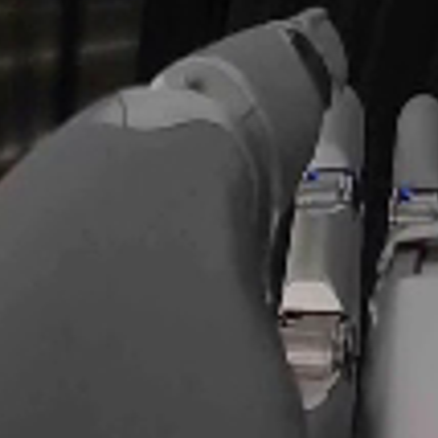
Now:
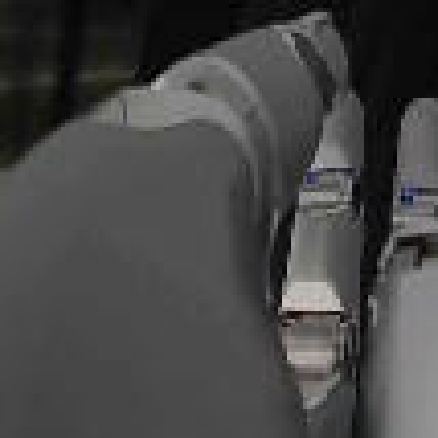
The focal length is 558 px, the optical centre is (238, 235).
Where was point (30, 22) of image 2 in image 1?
out of view
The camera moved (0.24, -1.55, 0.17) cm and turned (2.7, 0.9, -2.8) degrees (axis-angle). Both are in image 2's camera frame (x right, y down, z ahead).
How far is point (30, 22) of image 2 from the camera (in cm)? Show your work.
In image 1: out of view, so can't triangulate
Depth ≈ 99.5 cm
